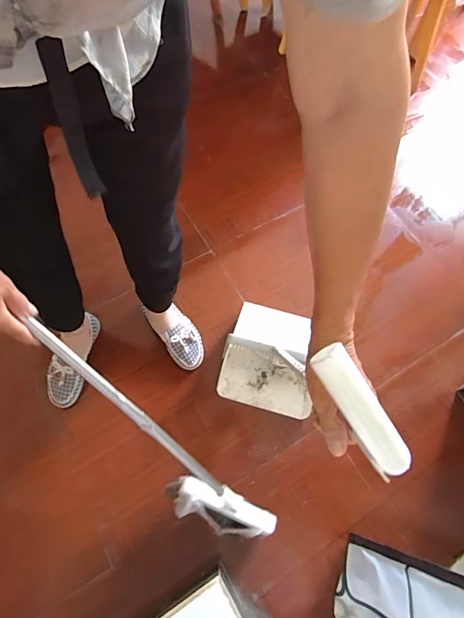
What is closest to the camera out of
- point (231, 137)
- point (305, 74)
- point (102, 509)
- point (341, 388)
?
point (341, 388)

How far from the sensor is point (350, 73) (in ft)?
0.871

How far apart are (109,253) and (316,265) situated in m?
0.894

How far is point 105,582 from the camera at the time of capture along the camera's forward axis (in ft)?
2.867

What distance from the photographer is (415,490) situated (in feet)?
3.143

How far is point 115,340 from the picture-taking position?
1123 millimetres

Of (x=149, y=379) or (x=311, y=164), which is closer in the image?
(x=311, y=164)

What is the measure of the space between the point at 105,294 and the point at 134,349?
183 millimetres

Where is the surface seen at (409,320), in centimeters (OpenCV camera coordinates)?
(51.9, 3.4, 114.5)

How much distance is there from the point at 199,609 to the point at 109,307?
75.7 centimetres

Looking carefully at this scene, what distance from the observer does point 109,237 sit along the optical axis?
1.144 meters

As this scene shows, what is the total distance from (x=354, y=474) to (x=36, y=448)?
2.594 ft

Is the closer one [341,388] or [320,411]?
[341,388]

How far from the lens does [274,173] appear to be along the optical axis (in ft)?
4.667

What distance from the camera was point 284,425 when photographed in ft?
3.338

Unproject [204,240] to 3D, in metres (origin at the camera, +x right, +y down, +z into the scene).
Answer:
(-0.086, -0.216, 1.234)

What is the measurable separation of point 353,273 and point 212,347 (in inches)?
30.24

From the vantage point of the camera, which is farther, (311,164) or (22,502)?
(22,502)

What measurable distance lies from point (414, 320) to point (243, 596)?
0.843 meters

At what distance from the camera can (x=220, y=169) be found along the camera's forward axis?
1.568 m

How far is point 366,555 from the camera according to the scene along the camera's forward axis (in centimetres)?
81.7

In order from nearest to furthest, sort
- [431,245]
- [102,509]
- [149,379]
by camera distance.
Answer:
[102,509] → [149,379] → [431,245]

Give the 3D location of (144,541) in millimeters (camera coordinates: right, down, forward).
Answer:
(-207, 550, 925)
